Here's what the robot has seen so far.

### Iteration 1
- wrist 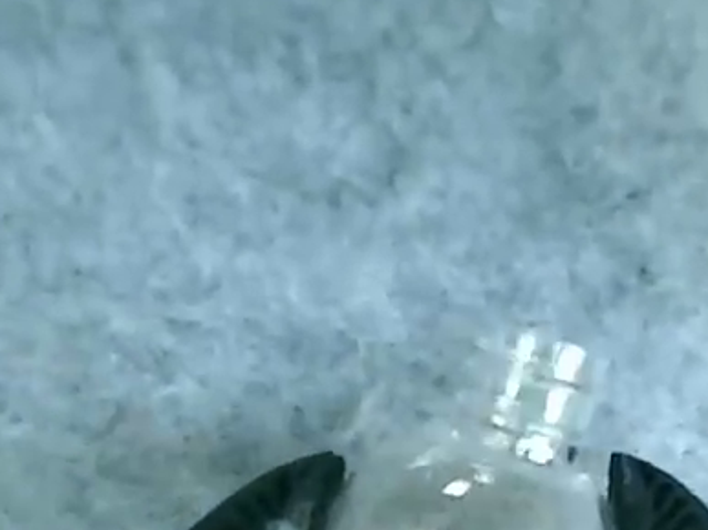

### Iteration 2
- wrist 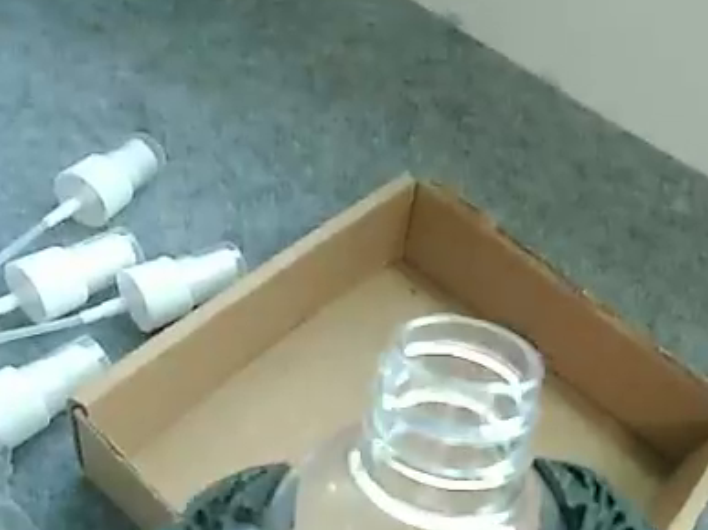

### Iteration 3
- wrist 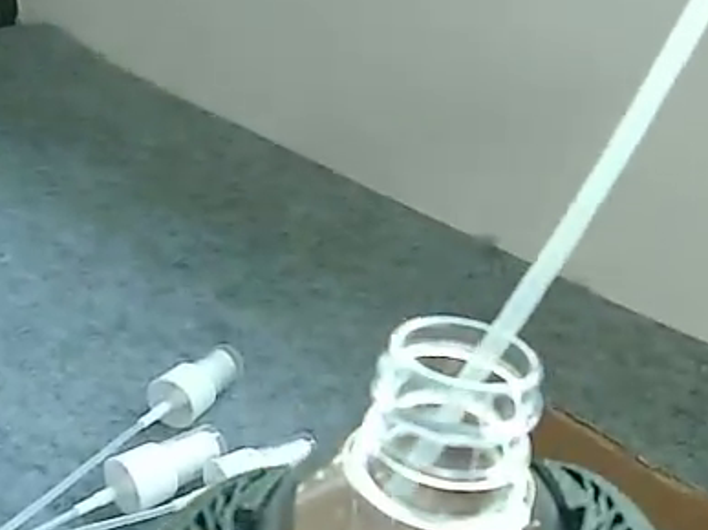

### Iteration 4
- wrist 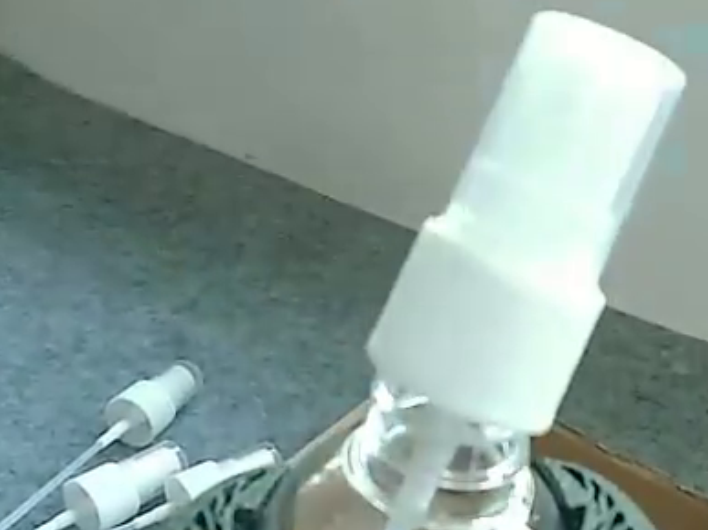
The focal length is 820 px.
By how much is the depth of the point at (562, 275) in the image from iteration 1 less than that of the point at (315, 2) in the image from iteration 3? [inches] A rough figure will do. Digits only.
16

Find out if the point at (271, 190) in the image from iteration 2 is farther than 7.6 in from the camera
Yes

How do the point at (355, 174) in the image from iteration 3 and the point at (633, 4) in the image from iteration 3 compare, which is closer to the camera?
point at (633, 4) in the image from iteration 3

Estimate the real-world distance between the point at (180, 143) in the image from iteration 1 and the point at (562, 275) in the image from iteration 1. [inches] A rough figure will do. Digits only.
2

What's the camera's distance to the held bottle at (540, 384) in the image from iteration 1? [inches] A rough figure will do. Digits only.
5

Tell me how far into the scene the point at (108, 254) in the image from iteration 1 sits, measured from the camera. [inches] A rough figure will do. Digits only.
5

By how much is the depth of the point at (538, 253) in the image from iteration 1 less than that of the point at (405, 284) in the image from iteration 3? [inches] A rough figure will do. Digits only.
14

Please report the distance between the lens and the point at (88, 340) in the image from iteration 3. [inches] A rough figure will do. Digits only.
15

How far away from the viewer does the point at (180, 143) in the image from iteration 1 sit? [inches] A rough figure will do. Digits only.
4

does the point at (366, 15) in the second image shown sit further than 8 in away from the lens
Yes

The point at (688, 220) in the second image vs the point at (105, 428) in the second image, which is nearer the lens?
point at (105, 428) in the second image

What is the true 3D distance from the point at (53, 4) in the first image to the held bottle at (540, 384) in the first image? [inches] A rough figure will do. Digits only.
3

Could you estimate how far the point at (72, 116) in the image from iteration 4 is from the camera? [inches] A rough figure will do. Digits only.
24

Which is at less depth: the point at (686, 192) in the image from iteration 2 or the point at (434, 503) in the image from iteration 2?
point at (434, 503) in the image from iteration 2

